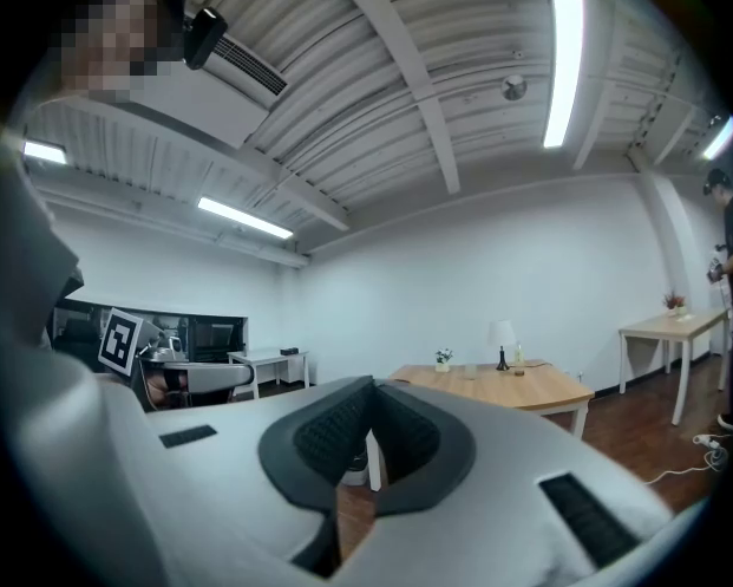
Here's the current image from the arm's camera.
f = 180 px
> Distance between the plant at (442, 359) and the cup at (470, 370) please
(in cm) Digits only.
20.2
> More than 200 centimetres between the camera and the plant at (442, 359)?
No.
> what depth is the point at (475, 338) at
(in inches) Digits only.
56.1
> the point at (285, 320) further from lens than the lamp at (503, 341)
Yes.
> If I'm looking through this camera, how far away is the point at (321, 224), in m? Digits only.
2.527
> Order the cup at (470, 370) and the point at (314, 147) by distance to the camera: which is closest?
cup at (470, 370)
